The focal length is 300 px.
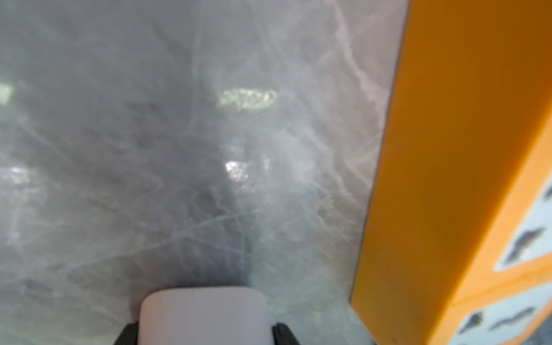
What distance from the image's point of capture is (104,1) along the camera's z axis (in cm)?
4.5

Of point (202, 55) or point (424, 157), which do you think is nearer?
point (202, 55)

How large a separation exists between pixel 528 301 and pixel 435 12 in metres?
0.085

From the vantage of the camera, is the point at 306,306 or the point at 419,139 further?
the point at 306,306

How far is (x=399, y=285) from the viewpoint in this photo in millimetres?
102

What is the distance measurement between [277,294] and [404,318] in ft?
0.130

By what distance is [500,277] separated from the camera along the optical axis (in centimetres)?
8.7

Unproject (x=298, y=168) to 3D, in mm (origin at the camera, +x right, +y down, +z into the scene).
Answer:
(5, -1, 84)

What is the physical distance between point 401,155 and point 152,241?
0.069m

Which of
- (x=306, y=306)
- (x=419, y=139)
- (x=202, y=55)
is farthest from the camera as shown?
(x=306, y=306)

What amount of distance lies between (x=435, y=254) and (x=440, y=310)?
0.015 meters

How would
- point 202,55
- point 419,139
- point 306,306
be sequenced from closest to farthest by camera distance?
1. point 202,55
2. point 419,139
3. point 306,306

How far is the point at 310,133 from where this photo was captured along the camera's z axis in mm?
79

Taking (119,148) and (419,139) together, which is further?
(419,139)

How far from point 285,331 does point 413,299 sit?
0.038 metres

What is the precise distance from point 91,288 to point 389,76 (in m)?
0.095

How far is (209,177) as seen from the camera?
7.3 centimetres

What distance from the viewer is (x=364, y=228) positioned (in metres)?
0.111

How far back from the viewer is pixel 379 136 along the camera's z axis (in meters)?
0.090

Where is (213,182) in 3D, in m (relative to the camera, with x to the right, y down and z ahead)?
(-0.016, 0.002, 0.074)

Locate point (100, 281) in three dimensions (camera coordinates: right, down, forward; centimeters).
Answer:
(-5.0, 2.9, 7.5)

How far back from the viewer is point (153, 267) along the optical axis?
8.1 cm

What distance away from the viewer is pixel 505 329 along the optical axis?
0.114 meters
